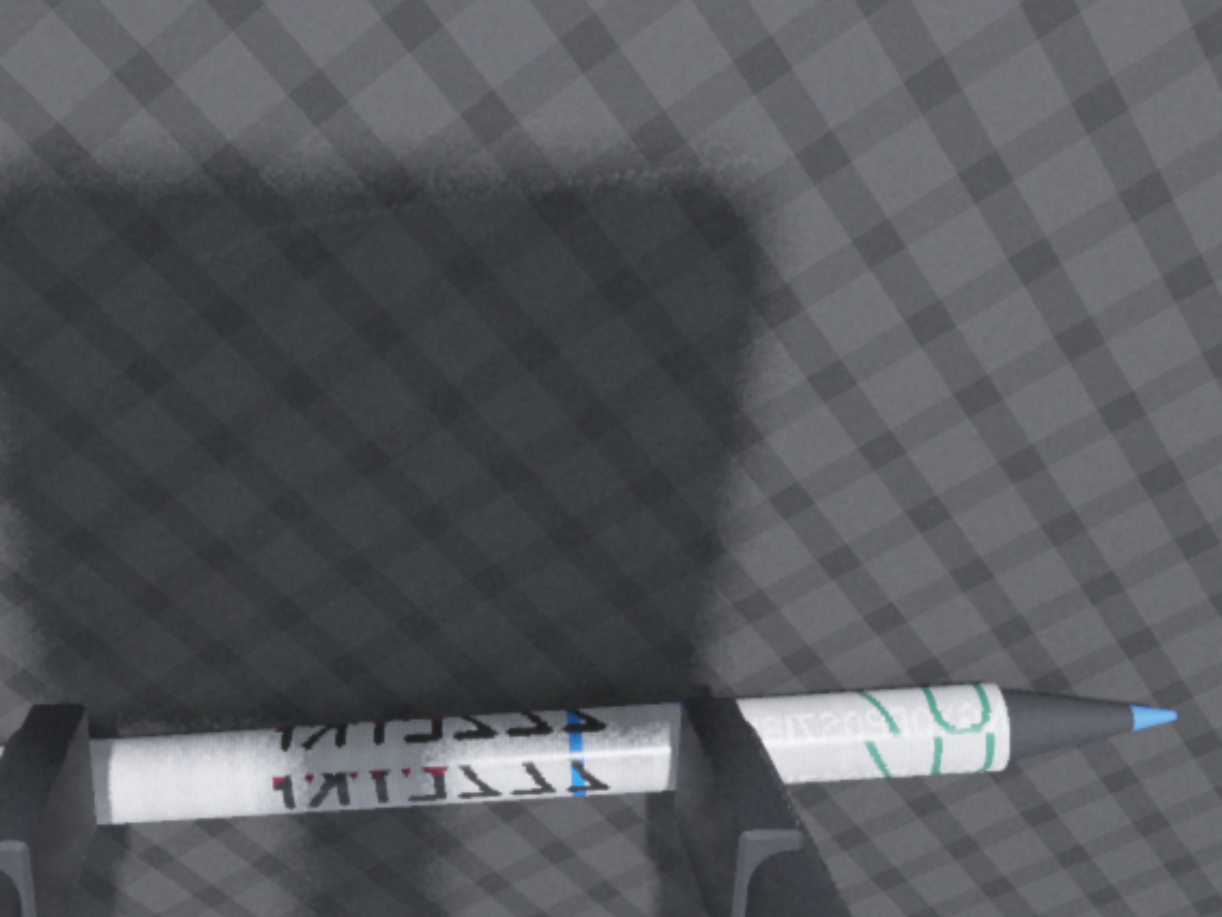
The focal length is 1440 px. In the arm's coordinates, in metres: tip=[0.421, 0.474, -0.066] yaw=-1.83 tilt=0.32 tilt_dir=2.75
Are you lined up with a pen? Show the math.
Pen: pixel (452, 759)
Where the gripper would land: (391, 671)
Offset right in the image ≈ 0.006 m
Offset up in the image ≈ -0.005 m
Image right, in the arm's axes = (cos(yaw), sin(yaw)) = (cos(-1.83), sin(-1.83)) = (-0.256, -0.967)
Image up, in the arm's axes = (-sin(yaw), cos(yaw)) = (0.967, -0.256)
Move = offset right · image right + offset up · image up = 0.006 · (-0.256, -0.967) + (-0.005) · (0.967, -0.256) = (-0.006, -0.005) m
New position = tip + move = (0.421, 0.474) + (-0.006, -0.005) = (0.415, 0.469) m
Length of the move = √((-0.006)² + (-0.005)²) = 0.008 m
Lined up (within 0.02 m)? 0.008 < 0.02, so yes
